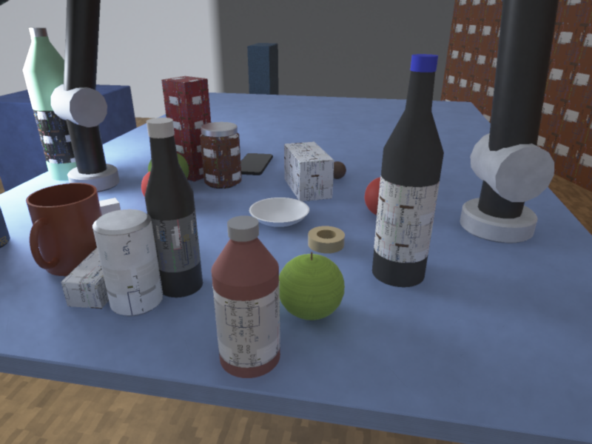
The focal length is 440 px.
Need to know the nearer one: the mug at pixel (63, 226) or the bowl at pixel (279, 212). The mug, by the look of it.
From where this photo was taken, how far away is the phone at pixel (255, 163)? The phone at pixel (255, 163) sits about 1.071 m away.
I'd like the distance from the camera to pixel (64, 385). The camera is 1.645 m from pixel (64, 385).
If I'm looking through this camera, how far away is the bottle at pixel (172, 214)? The bottle at pixel (172, 214) sits about 0.540 m away.
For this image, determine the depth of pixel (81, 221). Close to 0.617 m.
